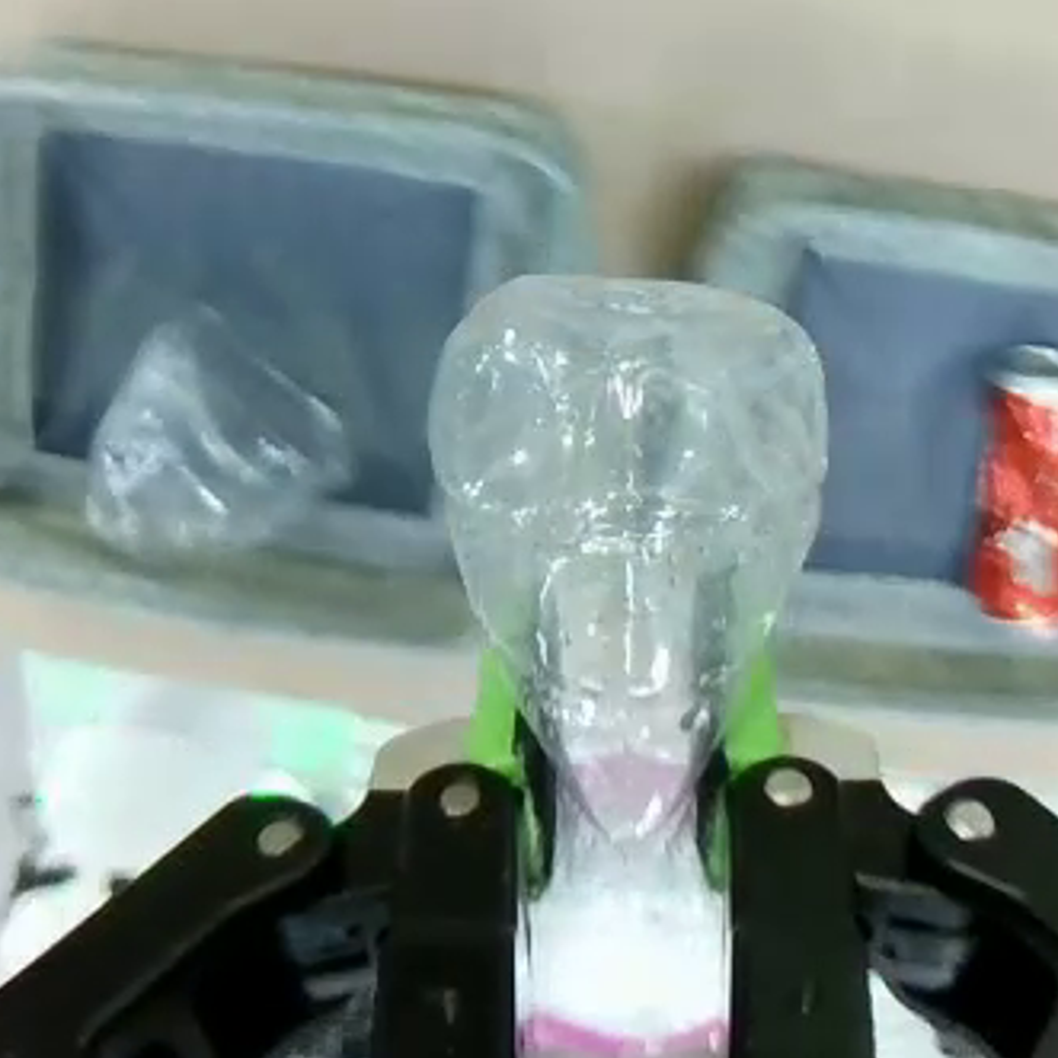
(1) If a vertical line swept across the image from left to right, which would it hit last: the red can at pixel (x=1037, y=490) or the bottle at pixel (x=628, y=484)?
a) the red can b) the bottle
Solution: a
(2) The arm sets a ruler down so it separates the cup at pixel (x=215, y=442) from the red can at pixel (x=1037, y=490). Which side of the ruler is the cup at pixel (x=215, y=442) on in the image, left or right?
a) right b) left
Solution: b
(3) Which side of the bottle at pixel (x=628, y=484) is the inner side, facing the cup at pixel (x=215, y=442), in the image, right or left?
a) left b) right
Solution: a
(4) If a flash went off at the camera, which object would its light reach last, the bottle at pixel (x=628, y=484) or the cup at pixel (x=215, y=442)?
a) the cup b) the bottle
Solution: a
(5) Is the sign of range_to(the bottle at pixel (x=628, y=484)) minus range_to(the red can at pixel (x=1037, y=490)) negative or positive?
a) negative b) positive
Solution: a
